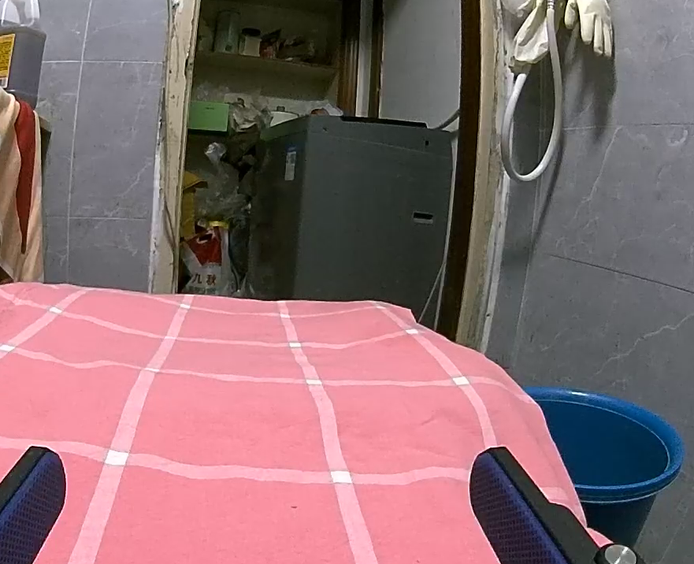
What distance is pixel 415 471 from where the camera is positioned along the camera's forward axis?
0.754 ft

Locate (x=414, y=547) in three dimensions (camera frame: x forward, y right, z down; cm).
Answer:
(17.4, 3.1, 10.6)

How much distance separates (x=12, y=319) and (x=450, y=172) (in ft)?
4.472

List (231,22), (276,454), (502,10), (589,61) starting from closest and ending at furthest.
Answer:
(276,454)
(589,61)
(502,10)
(231,22)

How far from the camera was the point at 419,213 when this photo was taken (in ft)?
4.753

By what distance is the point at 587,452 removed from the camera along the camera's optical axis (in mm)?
548

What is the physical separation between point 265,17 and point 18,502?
2357 mm

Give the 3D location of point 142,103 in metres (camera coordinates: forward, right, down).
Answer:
(0.778, -0.356, -0.331)

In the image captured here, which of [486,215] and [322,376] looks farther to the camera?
[486,215]

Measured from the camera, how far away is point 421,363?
1.188 feet

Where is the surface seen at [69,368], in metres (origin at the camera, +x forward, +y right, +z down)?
(0.264, -0.173, 0.053)

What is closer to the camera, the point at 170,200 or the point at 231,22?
the point at 170,200

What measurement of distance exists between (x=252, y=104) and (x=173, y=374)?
1.997 metres

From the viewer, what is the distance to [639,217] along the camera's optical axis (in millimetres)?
817

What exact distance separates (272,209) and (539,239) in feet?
2.685

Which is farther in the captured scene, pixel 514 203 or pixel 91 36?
pixel 514 203

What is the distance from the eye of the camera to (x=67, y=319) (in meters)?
0.351

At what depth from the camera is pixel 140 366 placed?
0.959 feet

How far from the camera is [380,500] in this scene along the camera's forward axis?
0.665 ft

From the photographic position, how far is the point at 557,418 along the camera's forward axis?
1.897 ft

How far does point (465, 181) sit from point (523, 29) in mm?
404

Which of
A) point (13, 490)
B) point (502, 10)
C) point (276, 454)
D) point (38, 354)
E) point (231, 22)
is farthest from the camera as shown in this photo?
point (231, 22)

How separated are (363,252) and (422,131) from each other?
41.5cm
